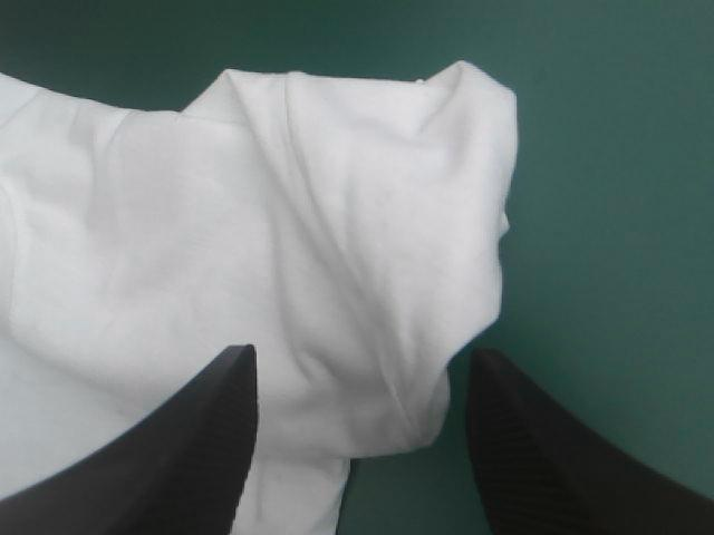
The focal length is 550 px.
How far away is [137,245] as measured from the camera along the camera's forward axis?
21.6cm

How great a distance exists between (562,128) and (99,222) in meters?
0.18

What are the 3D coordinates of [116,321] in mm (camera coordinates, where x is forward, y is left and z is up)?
(213, 92, -31)

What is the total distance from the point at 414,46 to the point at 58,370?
192 millimetres

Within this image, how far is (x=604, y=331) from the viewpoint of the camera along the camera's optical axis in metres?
0.18

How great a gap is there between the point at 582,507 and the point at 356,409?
0.12m

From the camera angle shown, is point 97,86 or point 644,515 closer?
point 644,515

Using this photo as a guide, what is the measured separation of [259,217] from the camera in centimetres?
20.7

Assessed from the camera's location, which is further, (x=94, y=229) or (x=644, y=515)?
(x=94, y=229)

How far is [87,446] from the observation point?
0.22 m

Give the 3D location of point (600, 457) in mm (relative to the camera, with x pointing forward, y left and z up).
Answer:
(78, -34, -30)

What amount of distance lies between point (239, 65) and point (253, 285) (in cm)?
9.8

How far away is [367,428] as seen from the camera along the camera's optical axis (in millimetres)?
182

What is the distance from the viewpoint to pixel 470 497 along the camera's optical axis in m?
0.19

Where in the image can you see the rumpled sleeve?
(368, 223)

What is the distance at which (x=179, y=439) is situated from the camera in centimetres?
8.1

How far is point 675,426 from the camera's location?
0.576 feet

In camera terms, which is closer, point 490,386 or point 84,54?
point 490,386
